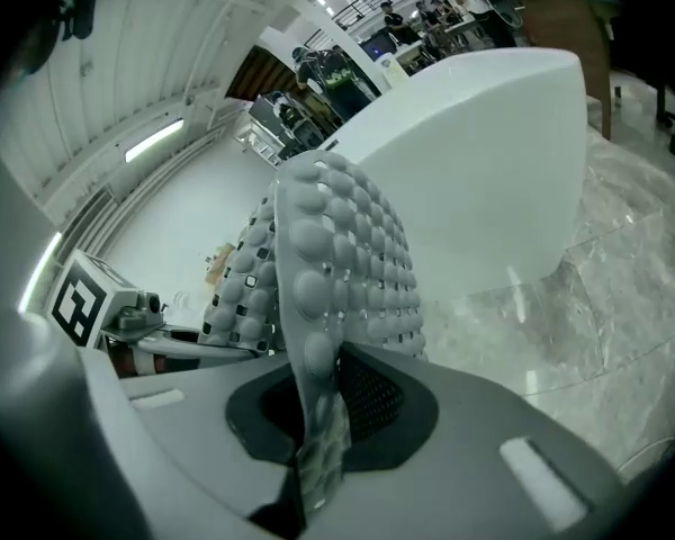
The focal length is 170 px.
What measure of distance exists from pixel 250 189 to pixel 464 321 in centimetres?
519.0

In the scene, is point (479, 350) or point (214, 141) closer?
point (479, 350)

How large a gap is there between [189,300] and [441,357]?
3.466 meters

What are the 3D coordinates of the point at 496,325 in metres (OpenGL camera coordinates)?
(0.445, -0.160, -0.369)

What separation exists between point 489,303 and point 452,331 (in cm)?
14.1

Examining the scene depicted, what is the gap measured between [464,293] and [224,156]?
18.535 feet

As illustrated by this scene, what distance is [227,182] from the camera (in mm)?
3718

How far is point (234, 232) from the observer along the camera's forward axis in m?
3.743

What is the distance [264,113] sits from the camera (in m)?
2.507

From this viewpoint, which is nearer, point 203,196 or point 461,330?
point 461,330

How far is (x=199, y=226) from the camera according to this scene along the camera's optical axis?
318.5 centimetres

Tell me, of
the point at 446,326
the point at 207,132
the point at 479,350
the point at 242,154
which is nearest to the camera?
the point at 479,350

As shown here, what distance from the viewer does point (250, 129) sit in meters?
4.146

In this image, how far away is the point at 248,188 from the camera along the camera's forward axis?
4114 mm

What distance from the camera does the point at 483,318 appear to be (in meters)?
0.405

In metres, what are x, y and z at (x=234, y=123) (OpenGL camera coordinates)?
(-3.020, 4.244, -3.627)

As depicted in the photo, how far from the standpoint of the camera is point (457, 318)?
0.465 m
